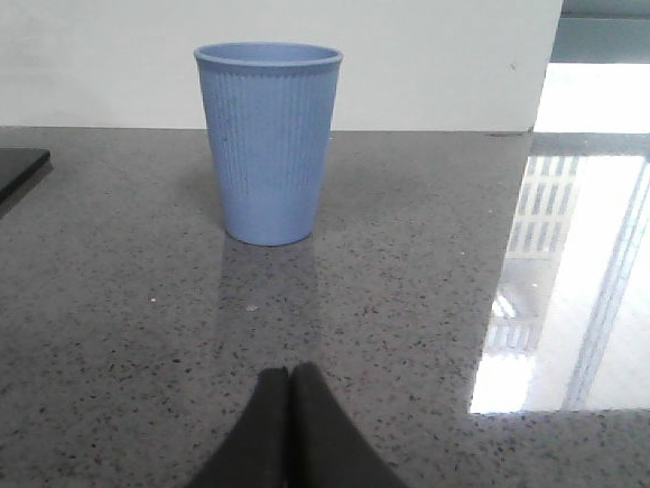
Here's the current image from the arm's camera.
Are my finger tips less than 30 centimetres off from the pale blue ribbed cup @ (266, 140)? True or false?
True
